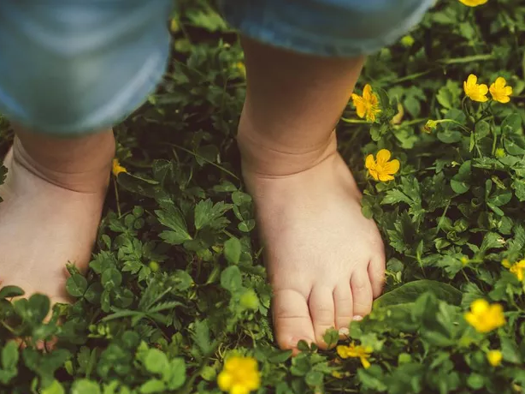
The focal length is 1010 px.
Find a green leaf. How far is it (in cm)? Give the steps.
Pixel: (415, 293)
Opposite edges: (374, 301), (457, 289)
Size in pixels = √((457 - 374)² + (301 - 289)²) = 84 px
Real size ≈ 4.1 cm
Depth = focal length × real size / size in pixels = 1010 × 4.1 / 84 = 49.3 cm
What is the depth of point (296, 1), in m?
0.39
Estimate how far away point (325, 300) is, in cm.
50.4
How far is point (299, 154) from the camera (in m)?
0.51
